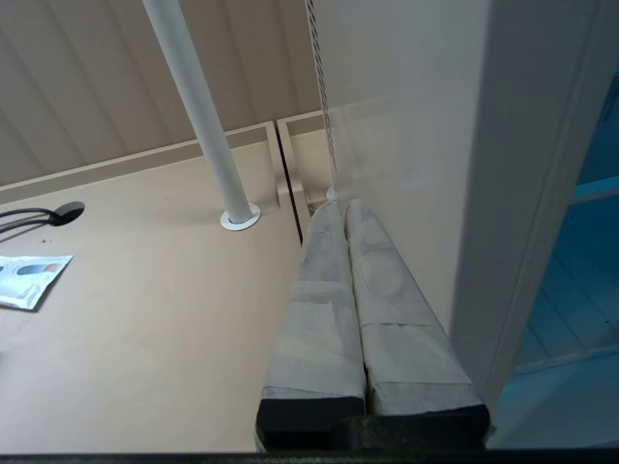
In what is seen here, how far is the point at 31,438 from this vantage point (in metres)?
0.41

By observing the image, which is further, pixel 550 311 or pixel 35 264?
pixel 35 264

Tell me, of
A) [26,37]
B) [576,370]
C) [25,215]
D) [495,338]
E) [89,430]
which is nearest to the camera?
[495,338]

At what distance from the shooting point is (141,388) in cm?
43.6

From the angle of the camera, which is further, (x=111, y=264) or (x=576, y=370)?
(x=111, y=264)

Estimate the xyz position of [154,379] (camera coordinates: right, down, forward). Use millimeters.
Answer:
(-165, 158, 441)

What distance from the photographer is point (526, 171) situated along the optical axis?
10.5cm

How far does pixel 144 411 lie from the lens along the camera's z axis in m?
0.41

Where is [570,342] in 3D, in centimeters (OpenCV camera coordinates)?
(21.0, 8.9, 33.4)

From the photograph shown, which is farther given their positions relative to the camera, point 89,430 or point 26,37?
point 26,37

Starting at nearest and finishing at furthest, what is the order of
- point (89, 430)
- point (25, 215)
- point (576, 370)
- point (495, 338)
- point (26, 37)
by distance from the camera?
point (495, 338)
point (576, 370)
point (89, 430)
point (26, 37)
point (25, 215)

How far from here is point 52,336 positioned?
0.51 meters

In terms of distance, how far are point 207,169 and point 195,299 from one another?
0.914 ft

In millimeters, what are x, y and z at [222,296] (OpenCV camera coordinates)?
(-107, 79, 510)

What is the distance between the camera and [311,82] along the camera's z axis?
689mm

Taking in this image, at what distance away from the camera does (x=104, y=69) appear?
61.8 centimetres

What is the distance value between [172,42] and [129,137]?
1.089 ft

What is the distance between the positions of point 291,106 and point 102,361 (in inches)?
18.94

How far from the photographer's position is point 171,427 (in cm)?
39.9

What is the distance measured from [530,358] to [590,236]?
5.82 inches

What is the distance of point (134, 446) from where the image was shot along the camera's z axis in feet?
1.28

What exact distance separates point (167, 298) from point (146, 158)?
0.31m

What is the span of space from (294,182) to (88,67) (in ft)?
1.13
